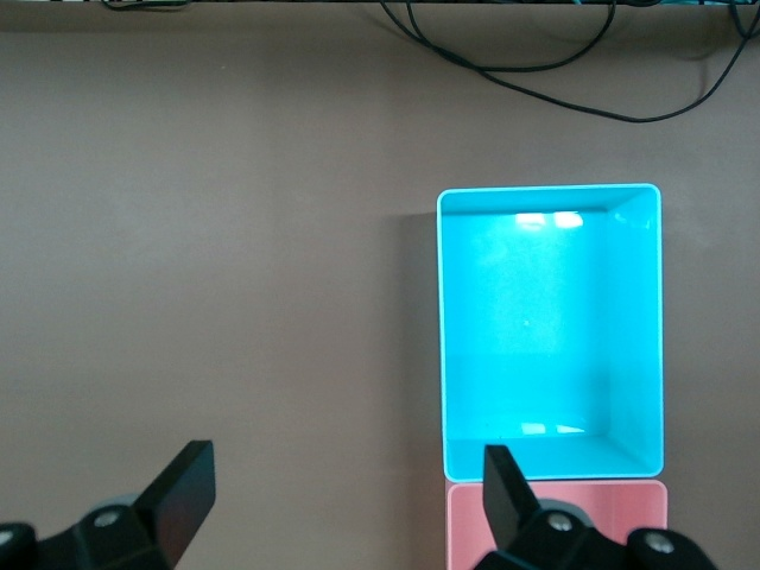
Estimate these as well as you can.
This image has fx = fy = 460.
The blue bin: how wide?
about 24.9 cm
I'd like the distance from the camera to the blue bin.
about 59.3 cm
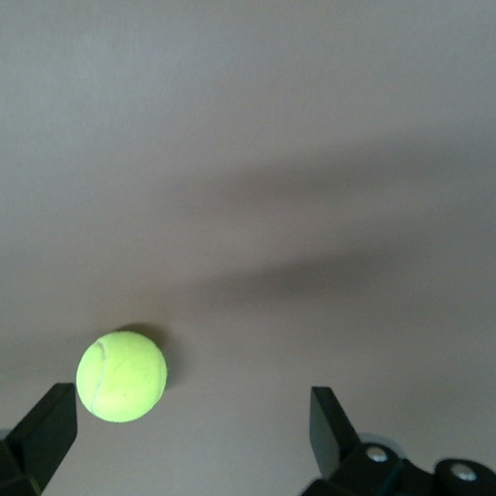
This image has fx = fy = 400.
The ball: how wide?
about 6.4 cm
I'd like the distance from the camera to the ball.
about 27.9 cm
